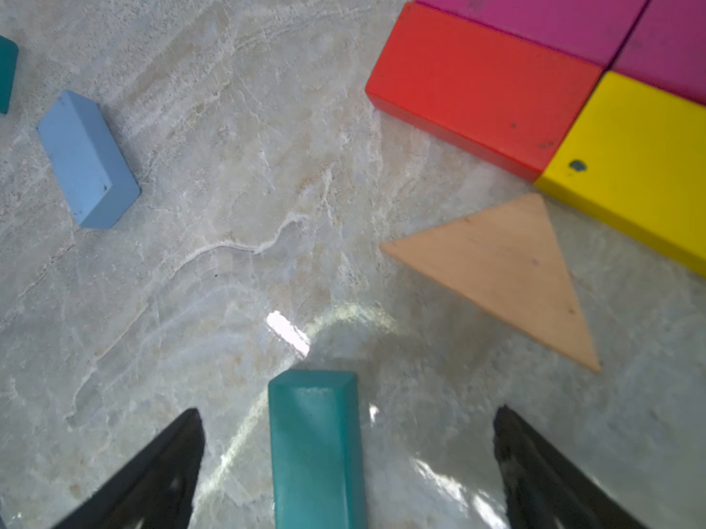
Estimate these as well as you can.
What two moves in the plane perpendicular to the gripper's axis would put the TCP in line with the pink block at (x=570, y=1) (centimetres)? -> In the gripper frame, pointing the fingers straight at the pink block at (x=570, y=1) calls for a shift of 5.9 cm to the right and 10.4 cm up.
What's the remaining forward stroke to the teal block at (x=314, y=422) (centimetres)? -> About 0.9 cm.
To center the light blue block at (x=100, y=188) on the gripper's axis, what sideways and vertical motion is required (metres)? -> In the gripper's frame, pointing the fingers straight at the light blue block at (x=100, y=188) calls for a shift of 0.116 m to the left and 0.043 m up.
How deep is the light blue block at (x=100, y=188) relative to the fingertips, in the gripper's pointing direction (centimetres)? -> Something like 7.8 cm.
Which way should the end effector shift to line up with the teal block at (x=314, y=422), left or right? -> Left, as far as I can tell.
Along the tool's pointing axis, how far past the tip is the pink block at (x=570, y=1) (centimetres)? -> Around 4.5 cm forward.
